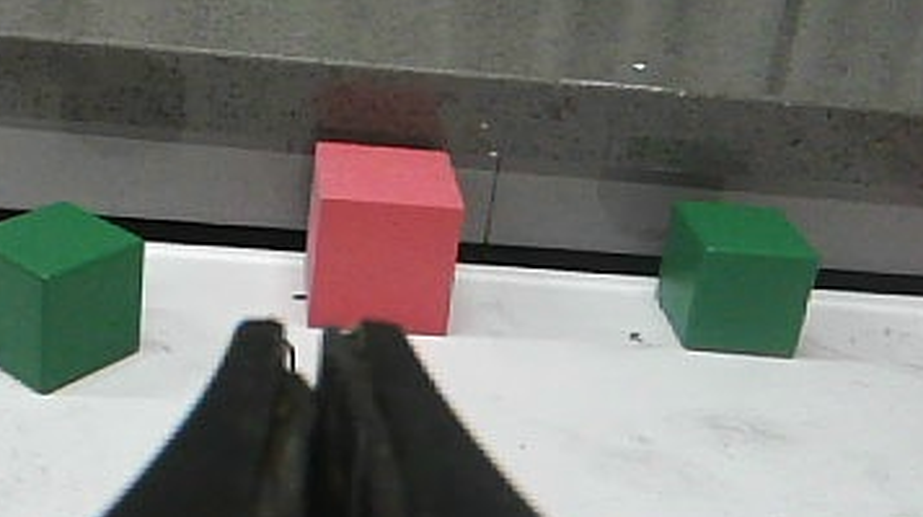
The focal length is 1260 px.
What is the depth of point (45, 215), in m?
0.489
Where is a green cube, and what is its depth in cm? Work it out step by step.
Pixel: (53, 272)
Opposite edges: (55, 205), (55, 386)
Span in the image = 386 - 205 = 181 px
Actual span ~ 7.0 cm
Distance from the camera = focal length * actual span / span in the image = 1260 * 7.0 / 181 = 48.7 cm
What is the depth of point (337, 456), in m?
0.108
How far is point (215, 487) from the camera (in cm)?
8.8
